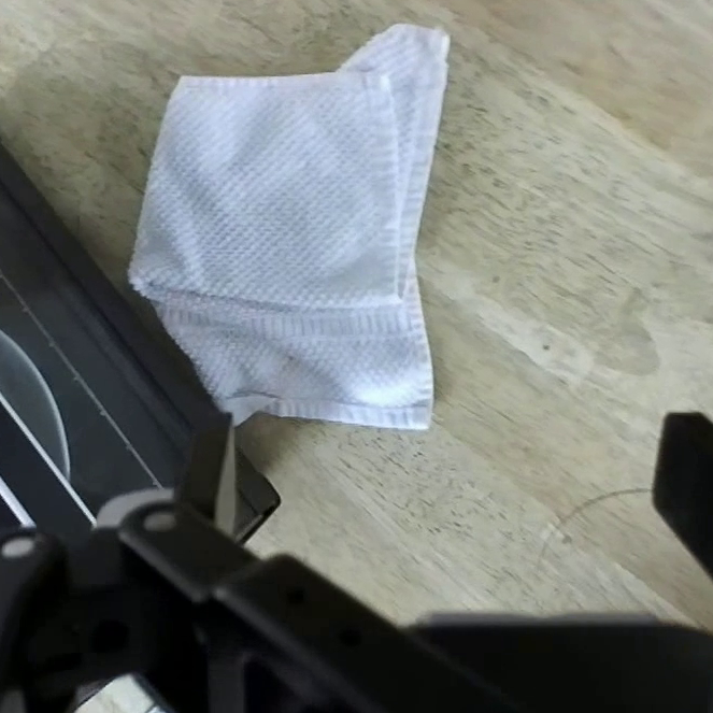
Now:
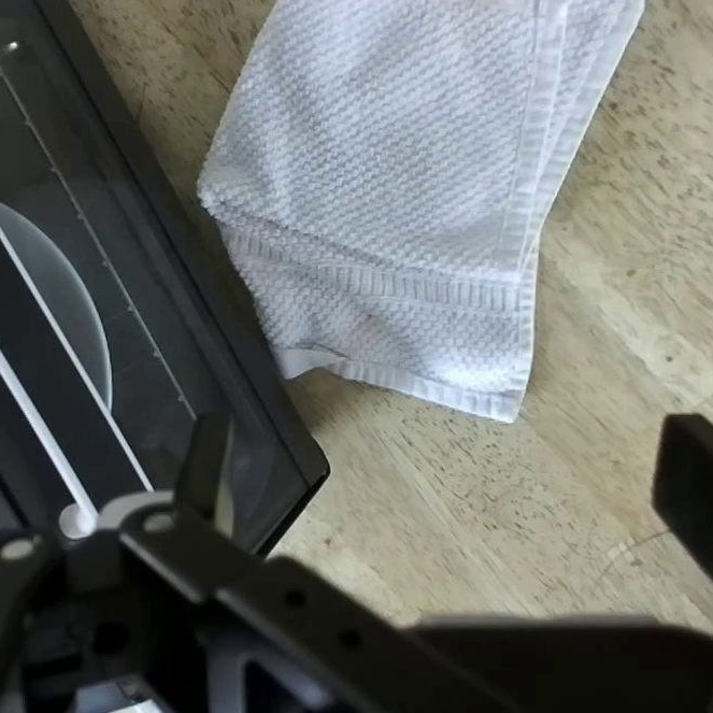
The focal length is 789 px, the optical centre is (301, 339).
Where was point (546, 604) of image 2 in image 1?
[499, 596]
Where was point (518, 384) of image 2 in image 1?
[426, 393]
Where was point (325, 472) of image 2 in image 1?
[275, 502]
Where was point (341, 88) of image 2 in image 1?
[227, 173]
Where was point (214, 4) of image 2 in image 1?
[121, 128]
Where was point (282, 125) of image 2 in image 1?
[186, 211]
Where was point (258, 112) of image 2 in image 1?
[166, 205]
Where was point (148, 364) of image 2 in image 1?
[97, 422]
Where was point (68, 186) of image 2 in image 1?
[13, 288]
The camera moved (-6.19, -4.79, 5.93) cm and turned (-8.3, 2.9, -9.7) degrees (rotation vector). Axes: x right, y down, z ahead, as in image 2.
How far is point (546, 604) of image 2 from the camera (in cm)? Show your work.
Match in image 1: (499, 596)
Lens distortion: small
Corrected for the turn = (499, 596) rotated by (8.3, -2.9, 9.7) degrees = (416, 498)
Shift in x = 416 - 546 = -130 px
Pixels from centre = 416 - 301 = 115 px
Depth = (focal length × move right - pixels from centre × move ahead) / shift = (789 × (-6.19) - 115 × 5.93) / (-130) = (-4883.91 - 681.95) / (-130) = -5565.86 / (-130) = 42.8 cm
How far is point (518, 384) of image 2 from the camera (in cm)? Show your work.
Match in image 1: (426, 393)
Lens distortion: small
Corrected for the turn = (426, 393) rotated by (8.3, -2.9, 9.7) degrees = (384, 296)
Shift in x = 384 - 518 = -134 px
Pixels from centre = 384 - 301 = 83 px
Depth = (focal length × move right - pixels from centre × move ahead) / shift = (789 × (-6.19) - 83 × 5.93) / (-134) = (-4883.91 - 492.19) / (-134) = -5376.1 / (-134) = 40.1 cm
